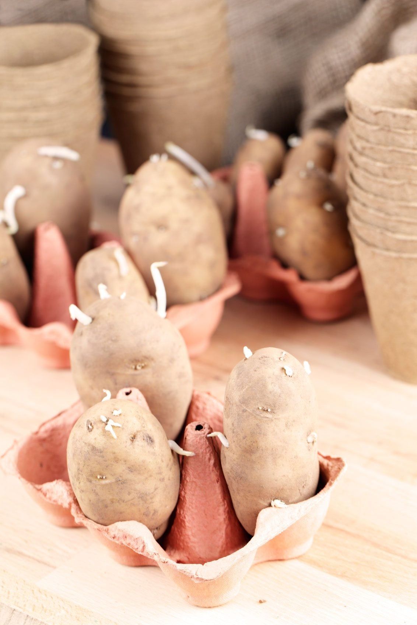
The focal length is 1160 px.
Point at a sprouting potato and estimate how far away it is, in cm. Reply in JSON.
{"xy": [269, 433], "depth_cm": 47.3}
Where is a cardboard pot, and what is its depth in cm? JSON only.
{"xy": [172, 122], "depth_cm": 71.6}
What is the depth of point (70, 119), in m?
0.675
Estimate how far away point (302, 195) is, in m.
0.628
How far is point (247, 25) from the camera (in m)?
0.778
